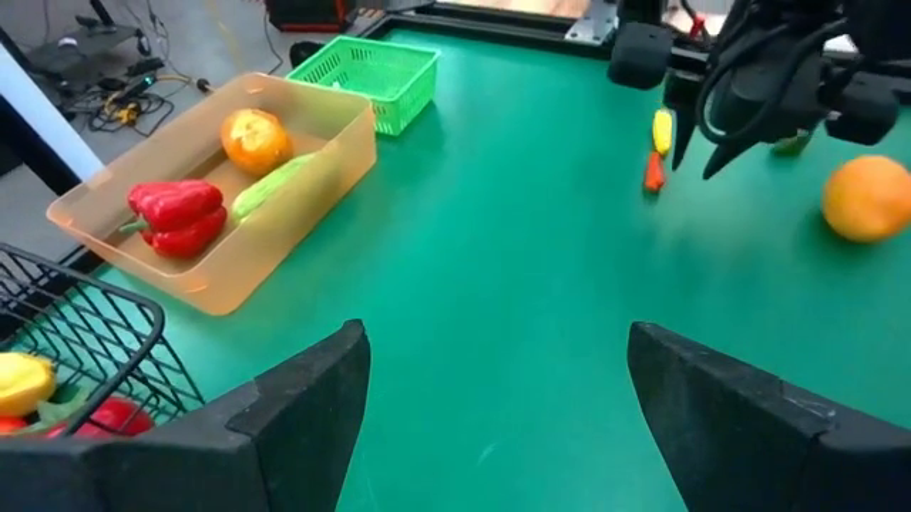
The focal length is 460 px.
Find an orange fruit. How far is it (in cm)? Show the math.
Location: (255, 138)
Edge pixels: (228, 158), (281, 122)
Size in pixels = √((281 − 228)² + (158 − 122)²) = 64 px
True size ≈ 6.5 cm
Depth = focal length × true size / size in pixels = 460 × 6.5 / 64 = 46.7 cm
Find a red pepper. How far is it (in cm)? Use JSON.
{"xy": [172, 214], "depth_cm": 39.3}
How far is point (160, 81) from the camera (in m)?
2.532
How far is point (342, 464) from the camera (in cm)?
8.8
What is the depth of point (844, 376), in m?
0.307
